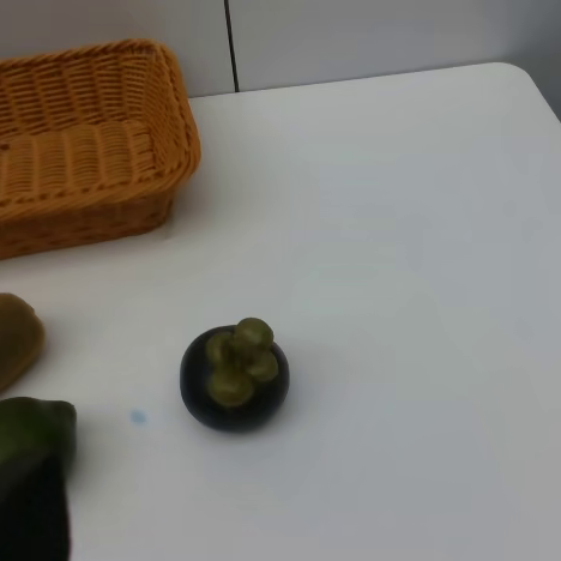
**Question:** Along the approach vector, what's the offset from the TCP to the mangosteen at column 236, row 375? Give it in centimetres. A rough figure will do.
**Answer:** 25 centimetres

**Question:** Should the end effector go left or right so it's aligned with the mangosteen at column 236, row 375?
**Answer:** left

